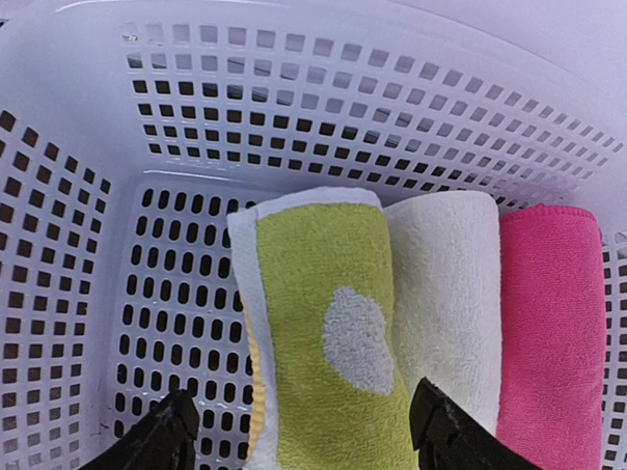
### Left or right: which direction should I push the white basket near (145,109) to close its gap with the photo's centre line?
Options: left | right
right

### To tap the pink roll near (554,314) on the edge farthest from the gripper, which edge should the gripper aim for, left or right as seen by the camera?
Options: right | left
right

